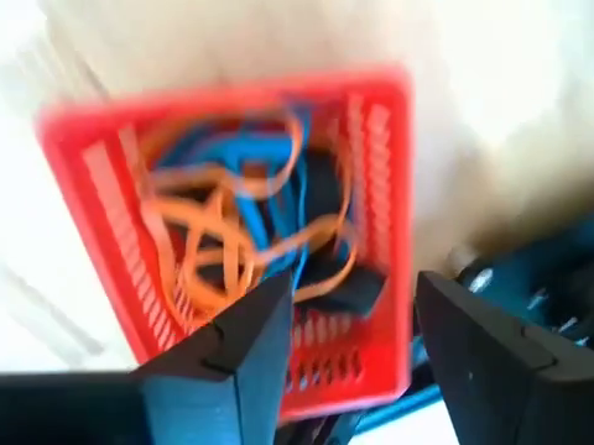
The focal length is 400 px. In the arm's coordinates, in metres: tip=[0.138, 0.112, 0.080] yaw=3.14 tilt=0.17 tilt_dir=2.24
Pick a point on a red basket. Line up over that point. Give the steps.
Red basket: pixel (380, 223)
Spot straight below the gripper: (328, 182)
Gap right in the image ≈ 0.019 m
Gap up in the image ≈ -0.012 m
Image right, in the arm's axes = (cos(yaw), sin(yaw)) = (cos(3.14), sin(3.14)) = (-1.000, 0.002)
Image up, in the arm's axes = (-sin(yaw), cos(yaw)) = (-0.002, -1.000)
Move = gap right × image right + gap up × image up = 0.019 × (-1.000, 0.002) + (-0.012) × (-0.002, -1.000) = (-0.019, 0.012) m
New position = tip + move = (0.138, 0.112) + (-0.019, 0.012) = (0.119, 0.124) m
Distance to move = √((-0.019)² + 0.012²) = 0.022 m
Already lined up (within 0.02 m)? 0.022 ≥ 0.02, so no
